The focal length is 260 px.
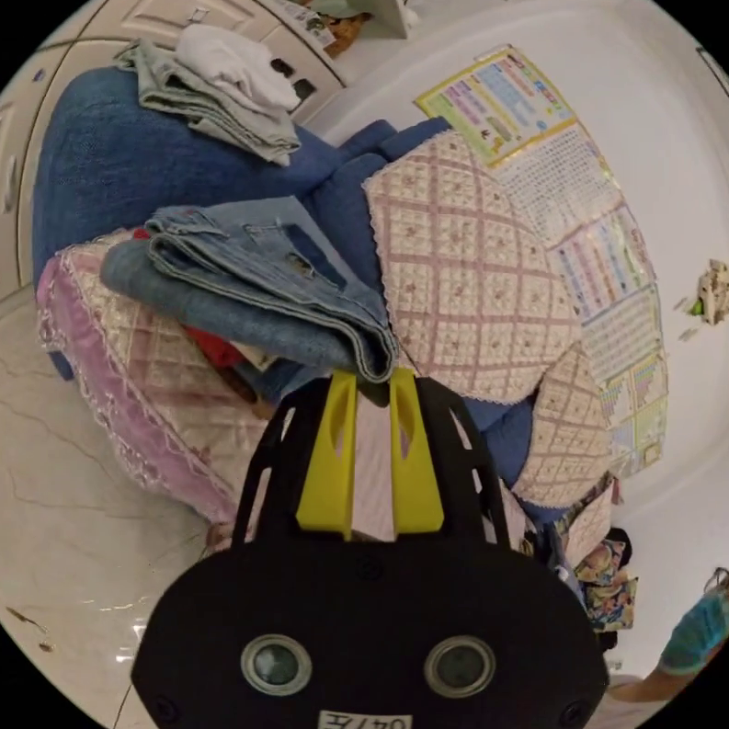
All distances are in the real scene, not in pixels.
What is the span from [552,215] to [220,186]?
1695 mm

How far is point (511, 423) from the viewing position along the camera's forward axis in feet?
4.17

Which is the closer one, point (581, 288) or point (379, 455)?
point (379, 455)

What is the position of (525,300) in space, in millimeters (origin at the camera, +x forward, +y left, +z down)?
(1010, -717, -290)

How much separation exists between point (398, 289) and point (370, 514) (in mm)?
763

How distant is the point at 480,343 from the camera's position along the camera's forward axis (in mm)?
1043

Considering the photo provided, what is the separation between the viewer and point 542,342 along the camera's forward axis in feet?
3.57

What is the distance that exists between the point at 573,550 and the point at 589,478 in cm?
103.0

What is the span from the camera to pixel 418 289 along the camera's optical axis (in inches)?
37.89

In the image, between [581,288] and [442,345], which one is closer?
[442,345]

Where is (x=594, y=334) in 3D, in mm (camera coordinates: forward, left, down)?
(1421, -1650, -225)

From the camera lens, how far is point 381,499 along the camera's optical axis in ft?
1.90

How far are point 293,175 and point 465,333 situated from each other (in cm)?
87.1

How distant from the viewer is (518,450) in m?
1.27

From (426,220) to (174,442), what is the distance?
1.04m

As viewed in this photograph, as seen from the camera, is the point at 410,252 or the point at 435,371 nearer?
the point at 410,252

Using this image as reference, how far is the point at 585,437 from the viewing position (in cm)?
127.2

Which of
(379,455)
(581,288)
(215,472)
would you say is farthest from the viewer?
(581,288)

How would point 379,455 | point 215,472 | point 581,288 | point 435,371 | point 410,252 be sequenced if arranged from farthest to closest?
point 581,288, point 435,371, point 410,252, point 379,455, point 215,472

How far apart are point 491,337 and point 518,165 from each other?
1103 mm

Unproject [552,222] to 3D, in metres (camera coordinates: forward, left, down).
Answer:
(1.185, -1.136, -0.870)

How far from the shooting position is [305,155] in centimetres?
71.2

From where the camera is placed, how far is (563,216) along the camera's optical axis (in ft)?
3.76
